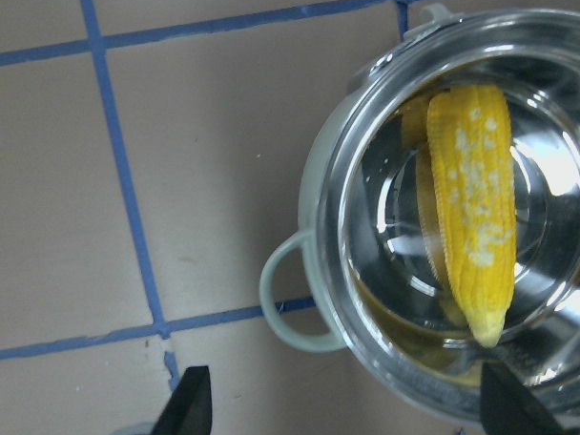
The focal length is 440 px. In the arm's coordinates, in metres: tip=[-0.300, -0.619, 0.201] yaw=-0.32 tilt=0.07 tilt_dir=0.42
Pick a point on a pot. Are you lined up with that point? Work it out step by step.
Pot: at (384, 307)
Going straight down, the gripper lands at: (323, 311)
Offset right in the image ≈ 0.053 m
Offset up in the image ≈ -0.023 m
Image right, in the arm's axes = (cos(yaw), sin(yaw)) = (cos(-0.32), sin(-0.32)) = (0.949, -0.315)
Image up, in the arm's axes = (-sin(yaw), cos(yaw)) = (0.315, 0.949)
Move = offset right · image right + offset up · image up = 0.053 · (0.949, -0.315) + (-0.023) · (0.315, 0.949) = (0.043, -0.039) m
New position = tip + move = (-0.300, -0.619) + (0.043, -0.039) = (-0.257, -0.658) m
Distance to move = √(0.043² + (-0.039)²) = 0.058 m
Lined up (within 0.02 m)? 0.058 ≥ 0.02, so no
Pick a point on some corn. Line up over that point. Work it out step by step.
Corn: at (467, 119)
Going straight down, the gripper lands at: (323, 311)
Offset right in the image ≈ 0.093 m
Offset up in the image ≈ 0.108 m
Image right, in the arm's axes = (cos(yaw), sin(yaw)) = (cos(-0.32), sin(-0.32)) = (0.949, -0.315)
Image up, in the arm's axes = (-sin(yaw), cos(yaw)) = (0.315, 0.949)
Move = offset right · image right + offset up · image up = 0.093 · (0.949, -0.315) + 0.108 · (0.315, 0.949) = (0.122, 0.073) m
New position = tip + move = (-0.300, -0.619) + (0.122, 0.073) = (-0.178, -0.546) m
Distance to move = √(0.122² + 0.073²) = 0.142 m
Lined up already (within 0.02 m)? 0.142 ≥ 0.02, so no
